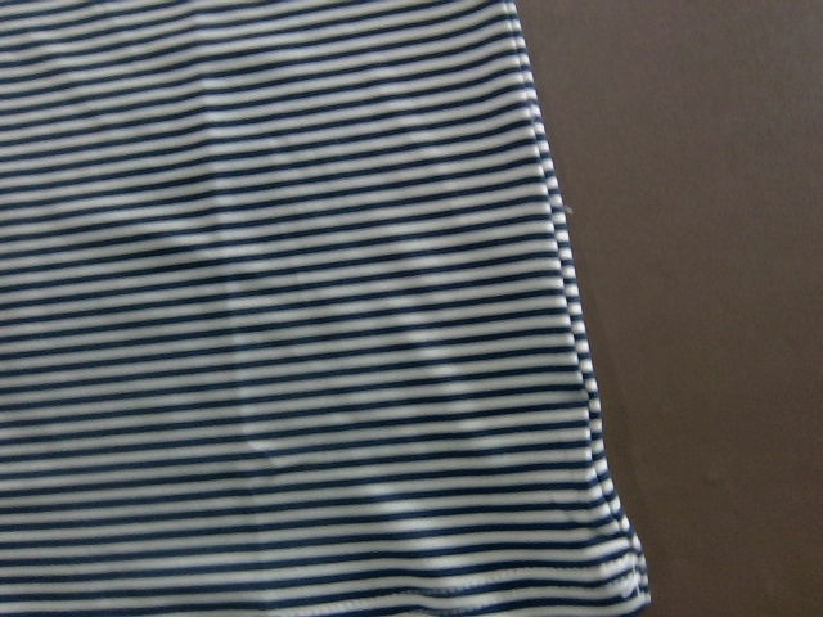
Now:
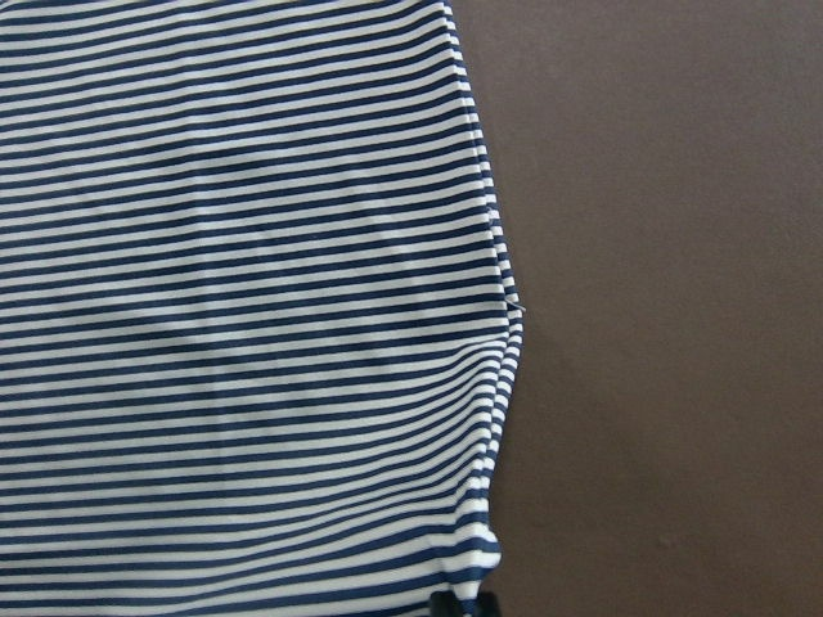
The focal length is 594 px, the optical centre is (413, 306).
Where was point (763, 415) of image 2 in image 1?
out of view
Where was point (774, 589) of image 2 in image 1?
out of view
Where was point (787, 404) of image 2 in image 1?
out of view
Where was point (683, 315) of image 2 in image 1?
[737, 256]
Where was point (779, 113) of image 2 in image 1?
out of view
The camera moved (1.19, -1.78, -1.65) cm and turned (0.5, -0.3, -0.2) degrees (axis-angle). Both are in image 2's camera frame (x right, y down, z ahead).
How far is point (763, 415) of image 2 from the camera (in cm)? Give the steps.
Same point in image 1: out of view, so can't triangulate
Estimated depth ≈ 20.8 cm
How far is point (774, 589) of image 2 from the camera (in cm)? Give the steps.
Same point in image 1: out of view, so can't triangulate
Estimated depth ≈ 20.3 cm
